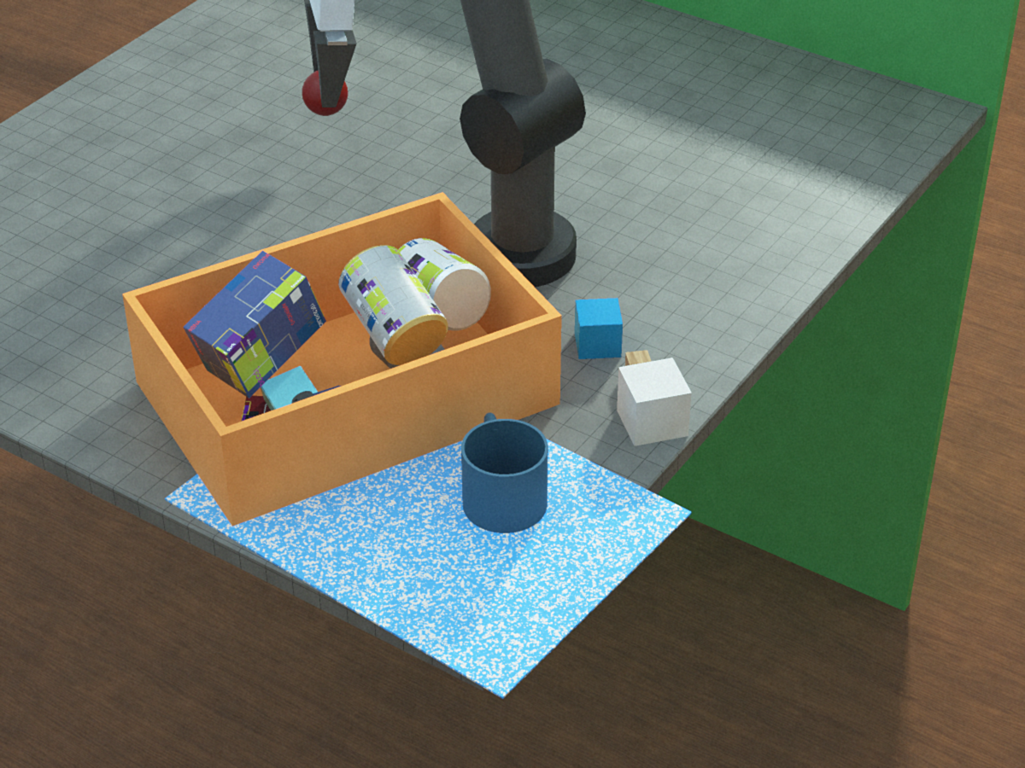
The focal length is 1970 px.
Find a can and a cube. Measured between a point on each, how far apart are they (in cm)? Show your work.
Can: at (449, 282), depth ≈ 206.8 cm
Cube: at (653, 401), depth ≈ 202.7 cm
Offset in the image plane ≈ 24.6 cm
Depth offset = 206.8 - 202.7 = 4.1 cm
Distance = √(offset in the image plane² + depth offset²) = √(24.6² + 4.1²) = 24.9 cm
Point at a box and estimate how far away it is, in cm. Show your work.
Pixel: (255, 323)
Edges: (207, 370), (304, 274)
Size in the image = √((304 - 207)² + (370 - 274)²) = 136 px
Real size ≈ 14.5 cm
Depth = focal length × real size / size in the image = 1970 × 14.5 / 136 = 210.0 cm
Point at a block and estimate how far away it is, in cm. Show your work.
Pixel: (598, 328)
Edges: (597, 298), (600, 357)
Size in the image = √((600 - 597)² + (357 - 298)²) = 59 px
Real size ≈ 6.5 cm
Depth = focal length × real size / size in the image = 1970 × 6.5 / 59 = 217.0 cm
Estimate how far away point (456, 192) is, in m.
2.422
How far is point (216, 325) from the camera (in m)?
2.004
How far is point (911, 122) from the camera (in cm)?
254.4
